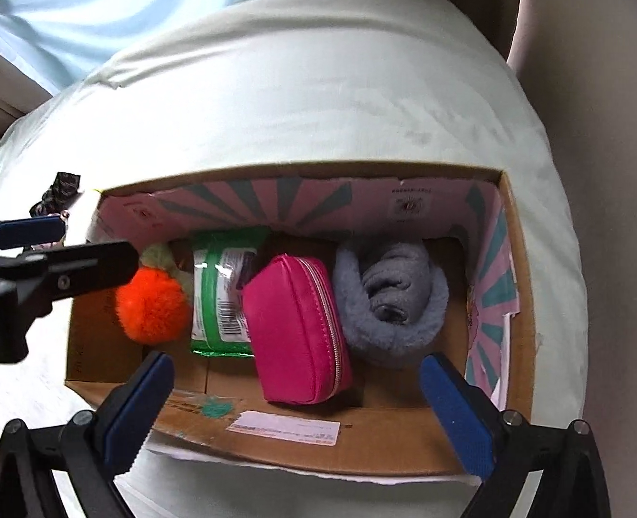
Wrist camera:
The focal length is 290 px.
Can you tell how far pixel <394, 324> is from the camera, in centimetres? Its depth is about 16.2 cm.
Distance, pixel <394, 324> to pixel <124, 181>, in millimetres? The distance is about 395 mm.
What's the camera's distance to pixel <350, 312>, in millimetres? Its depth is about 171 mm.
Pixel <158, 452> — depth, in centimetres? I'd say 13.7 cm.
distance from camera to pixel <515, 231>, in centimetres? 13.5 cm or so.
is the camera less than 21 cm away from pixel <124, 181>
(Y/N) N
